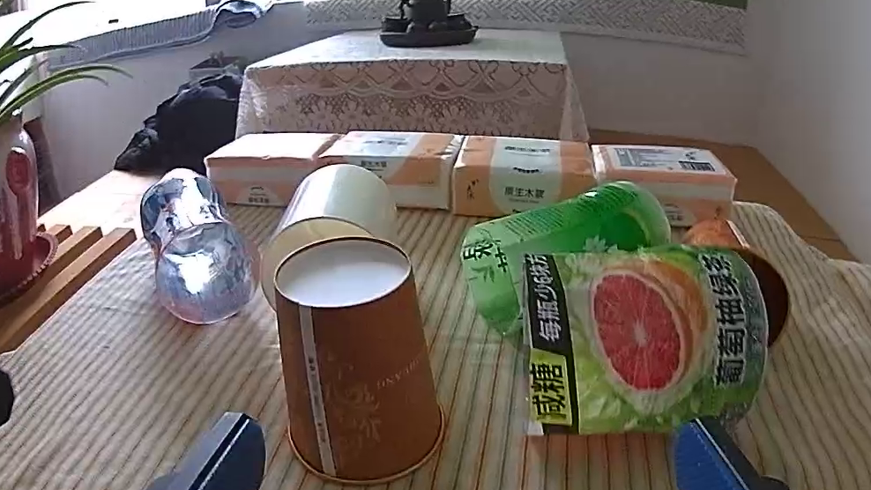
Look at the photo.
If one person said the green bottle near [619, 216] is left of the cup and another said the cup is left of the green bottle near [619, 216], which claim would be right, the second claim or the first claim?
The second claim
From the camera's view, the space between the cup and the green bottle near [619, 216] lies on which side of the cup, right or left?
Right
If the cup and the green bottle near [619, 216] swapped places, would the cup end up farther from the camera than it is now?
Yes
